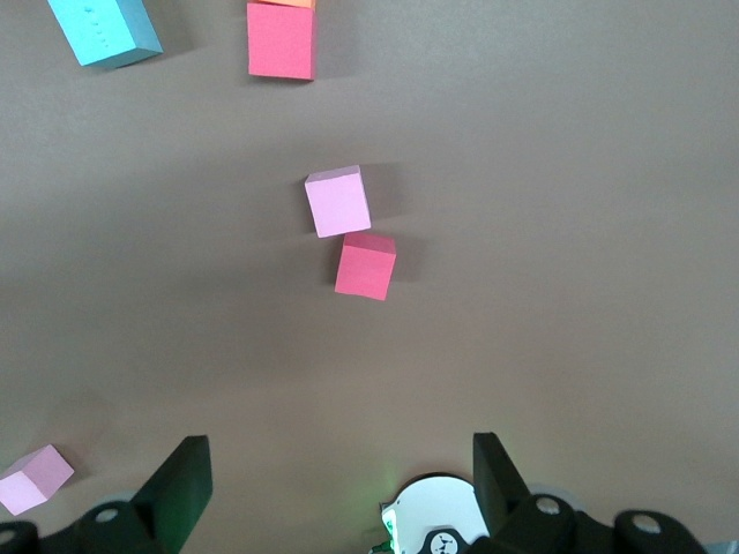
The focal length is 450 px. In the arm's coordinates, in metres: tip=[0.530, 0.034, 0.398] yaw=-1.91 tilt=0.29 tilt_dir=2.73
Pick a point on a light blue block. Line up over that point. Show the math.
Light blue block: pixel (109, 34)
Spot straight below the gripper: (365, 209)
Offset right in the image ≈ -0.236 m
Offset up in the image ≈ 0.169 m
Image right, in the arm's axes = (cos(yaw), sin(yaw)) = (cos(-1.91), sin(-1.91)) = (-0.333, -0.943)
Image up, in the arm's axes = (-sin(yaw), cos(yaw)) = (0.943, -0.333)
Move = offset right × image right + offset up × image up = -0.236 × (-0.333, -0.943) + 0.169 × (0.943, -0.333) = (0.238, 0.166) m
Goal = tip + move = (0.530, 0.034) + (0.238, 0.166) = (0.768, 0.200) m
Length of the move = √(0.238² + 0.166²) = 0.290 m
Lined up already (within 0.02 m)? 0.290 ≥ 0.02, so no
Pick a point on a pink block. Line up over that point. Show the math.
Pink block: pixel (367, 254)
Spot straight below the gripper: (365, 209)
Offset right in the image ≈ 0.003 m
Offset up in the image ≈ -0.053 m
Image right, in the arm's axes = (cos(yaw), sin(yaw)) = (cos(-1.91), sin(-1.91)) = (-0.333, -0.943)
Image up, in the arm's axes = (-sin(yaw), cos(yaw)) = (0.943, -0.333)
Move = offset right × image right + offset up × image up = 0.003 × (-0.333, -0.943) + (-0.053) × (0.943, -0.333) = (-0.051, 0.015) m
Goal = tip + move = (0.530, 0.034) + (-0.051, 0.015) = (0.479, 0.049) m
Length of the move = √((-0.051)² + 0.015²) = 0.053 m
Lined up already (within 0.02 m)? 0.053 ≥ 0.02, so no
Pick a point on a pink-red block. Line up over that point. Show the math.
Pink-red block: pixel (281, 31)
Spot straight below the gripper: (365, 209)
Offset right in the image ≈ -0.076 m
Offset up in the image ≈ 0.169 m
Image right, in the arm's axes = (cos(yaw), sin(yaw)) = (cos(-1.91), sin(-1.91)) = (-0.333, -0.943)
Image up, in the arm's axes = (-sin(yaw), cos(yaw)) = (0.943, -0.333)
Move = offset right × image right + offset up × image up = -0.076 × (-0.333, -0.943) + 0.169 × (0.943, -0.333) = (0.185, 0.015) m
Goal = tip + move = (0.530, 0.034) + (0.185, 0.015) = (0.715, 0.049) m
Length of the move = √(0.185² + 0.015²) = 0.186 m
Lined up already (within 0.02 m)? 0.186 ≥ 0.02, so no
